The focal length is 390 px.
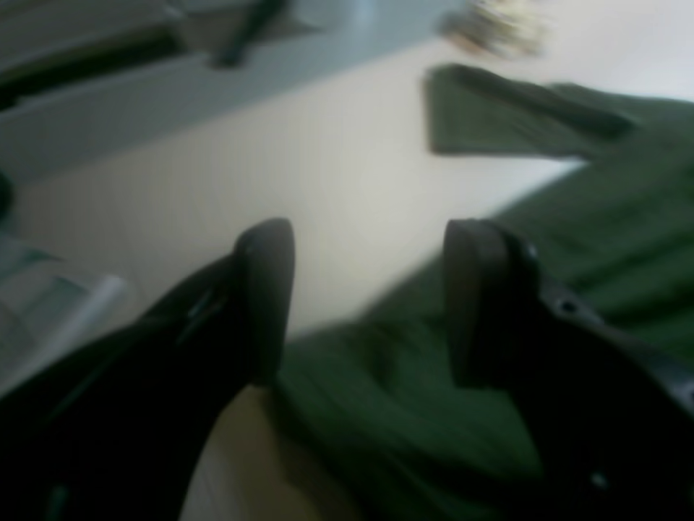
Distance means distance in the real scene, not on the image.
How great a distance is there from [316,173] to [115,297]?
15.6cm

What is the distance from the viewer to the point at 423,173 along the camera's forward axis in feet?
0.961

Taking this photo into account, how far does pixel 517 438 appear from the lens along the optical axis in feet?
0.636

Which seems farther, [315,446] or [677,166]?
[677,166]

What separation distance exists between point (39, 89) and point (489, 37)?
0.425 m

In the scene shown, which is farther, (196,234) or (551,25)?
(551,25)

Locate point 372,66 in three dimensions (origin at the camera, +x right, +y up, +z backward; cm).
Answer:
(2.5, 17.9, -36.4)

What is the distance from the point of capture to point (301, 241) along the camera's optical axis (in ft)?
0.885

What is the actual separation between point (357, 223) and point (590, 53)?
0.296m

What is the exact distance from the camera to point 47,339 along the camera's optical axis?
0.238m

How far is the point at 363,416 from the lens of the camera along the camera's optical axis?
0.209 meters

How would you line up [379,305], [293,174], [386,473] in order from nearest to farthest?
[386,473] → [379,305] → [293,174]

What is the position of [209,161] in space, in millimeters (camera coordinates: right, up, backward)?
(-105, 76, -314)

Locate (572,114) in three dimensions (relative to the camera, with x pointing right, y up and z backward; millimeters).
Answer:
(188, 121, -313)

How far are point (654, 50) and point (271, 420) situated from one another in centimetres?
46.8

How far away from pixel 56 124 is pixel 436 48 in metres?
0.342

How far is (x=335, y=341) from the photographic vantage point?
230 millimetres

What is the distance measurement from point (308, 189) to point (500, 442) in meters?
0.205

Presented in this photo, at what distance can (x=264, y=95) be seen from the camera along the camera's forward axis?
0.352 metres

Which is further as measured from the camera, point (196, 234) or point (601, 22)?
point (601, 22)

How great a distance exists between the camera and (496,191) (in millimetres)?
279

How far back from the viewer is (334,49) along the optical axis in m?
0.381

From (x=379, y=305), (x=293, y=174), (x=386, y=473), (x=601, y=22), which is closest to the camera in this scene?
(x=386, y=473)
